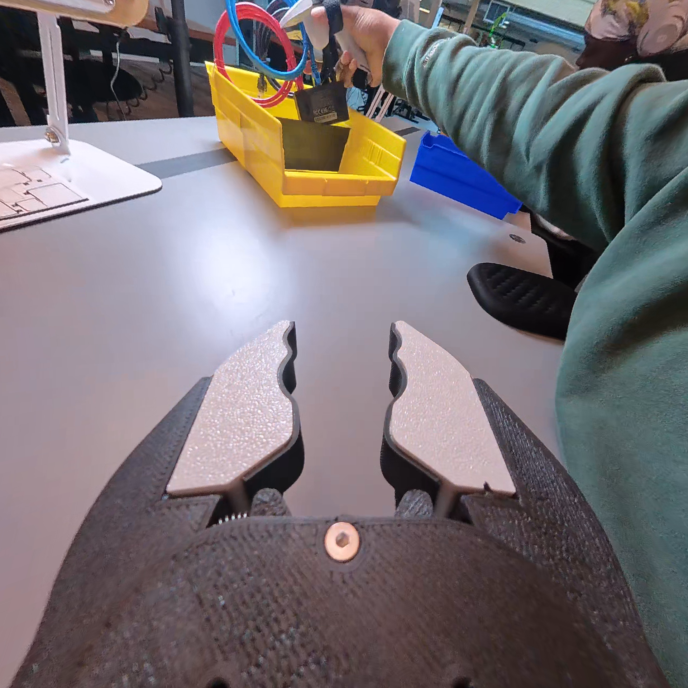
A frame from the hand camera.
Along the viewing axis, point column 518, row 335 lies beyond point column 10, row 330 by 15.2 cm.
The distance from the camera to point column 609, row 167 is 30.6 cm.
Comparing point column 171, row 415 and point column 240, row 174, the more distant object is point column 240, row 174.
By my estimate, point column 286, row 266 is 32.5 cm from the camera.
